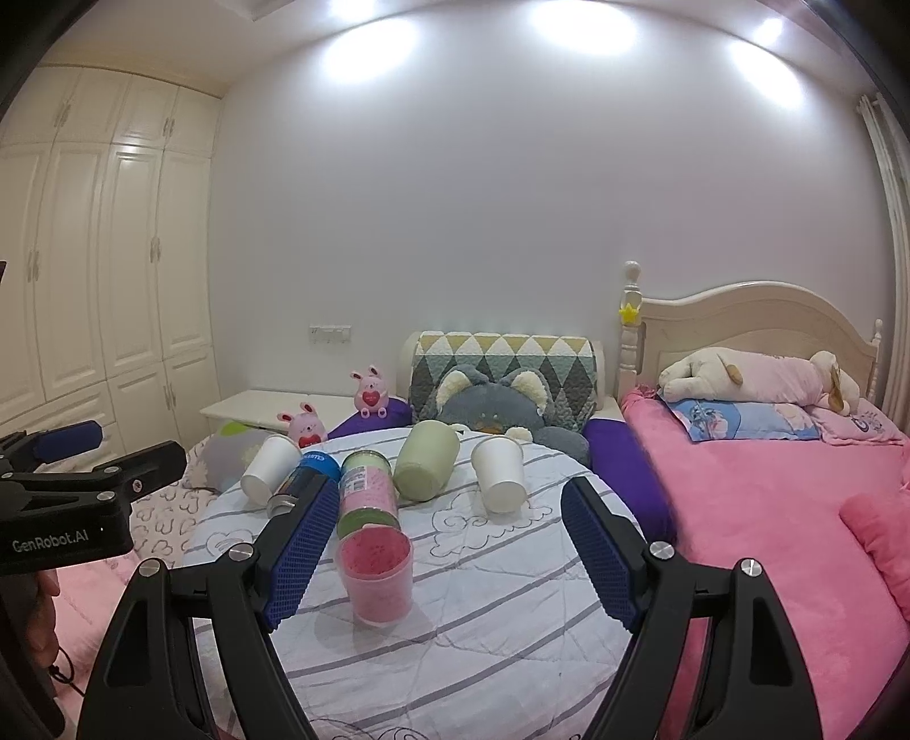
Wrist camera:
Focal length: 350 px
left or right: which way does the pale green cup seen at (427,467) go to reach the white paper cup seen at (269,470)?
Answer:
left
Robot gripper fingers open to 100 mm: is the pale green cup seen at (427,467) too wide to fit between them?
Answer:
no
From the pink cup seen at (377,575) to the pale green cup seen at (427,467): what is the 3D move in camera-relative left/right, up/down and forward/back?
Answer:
right by 27 mm / up by 44 mm / forward by 190 mm
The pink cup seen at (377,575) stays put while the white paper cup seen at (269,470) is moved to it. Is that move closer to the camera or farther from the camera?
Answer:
closer
